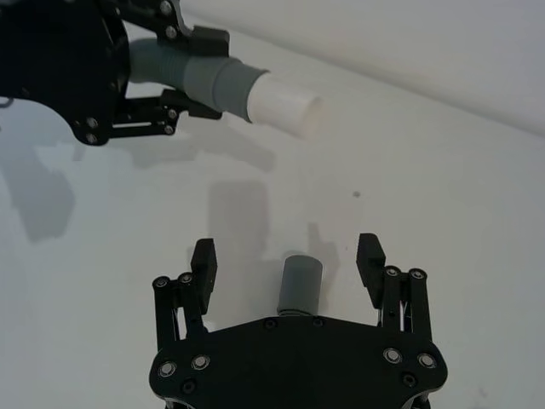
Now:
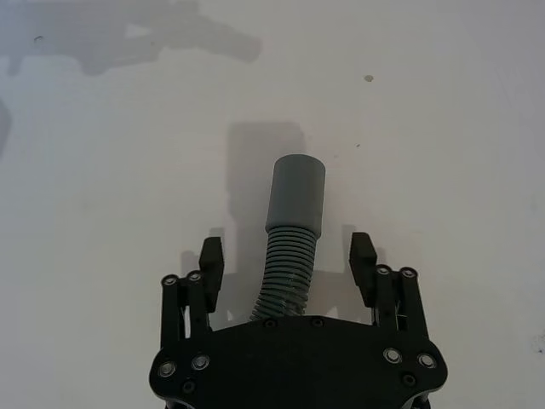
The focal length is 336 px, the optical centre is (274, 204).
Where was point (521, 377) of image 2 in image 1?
out of view
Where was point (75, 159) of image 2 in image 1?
[123, 236]
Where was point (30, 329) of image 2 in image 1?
[75, 379]
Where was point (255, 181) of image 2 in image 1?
[267, 268]
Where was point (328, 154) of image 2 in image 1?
[324, 251]
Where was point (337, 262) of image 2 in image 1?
hidden
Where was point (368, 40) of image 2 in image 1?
[359, 164]
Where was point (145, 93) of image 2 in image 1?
[184, 187]
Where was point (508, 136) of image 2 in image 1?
[459, 250]
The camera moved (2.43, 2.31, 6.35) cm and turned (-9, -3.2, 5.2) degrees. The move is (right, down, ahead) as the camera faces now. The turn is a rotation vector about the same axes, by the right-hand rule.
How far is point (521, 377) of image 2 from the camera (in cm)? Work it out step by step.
Match in image 1: out of view, so can't triangulate
Depth by eye ≈ 15.4 cm
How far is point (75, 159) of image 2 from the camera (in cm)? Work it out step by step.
Match in image 1: (123, 236)
Lens distortion: small
Corrected for the turn = (123, 236) rotated by (9, 3.2, -5.2) degrees = (147, 195)
Disparity in x = 147 - 75 = 72 px
Pixels from centre = 147 - 274 = -127 px
Depth = (focal length · move right - pixels from centre · move ahead) / disparity = (336 · 2.43 - (-127) · 6.35) / 72 = (816.48 - (-806.45)) / 72 = 1622.93 / 72 = 22.5 cm
